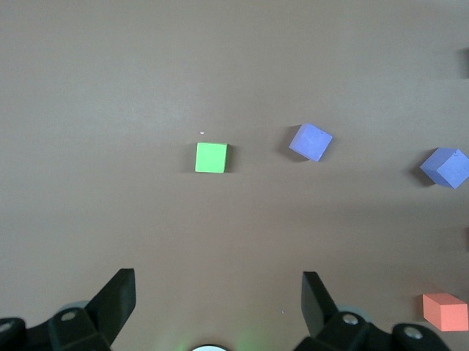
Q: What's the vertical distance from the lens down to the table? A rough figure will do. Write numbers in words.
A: sixty-five centimetres
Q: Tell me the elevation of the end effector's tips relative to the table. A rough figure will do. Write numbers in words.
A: fifty centimetres
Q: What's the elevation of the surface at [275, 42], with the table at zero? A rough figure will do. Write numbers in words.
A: zero centimetres
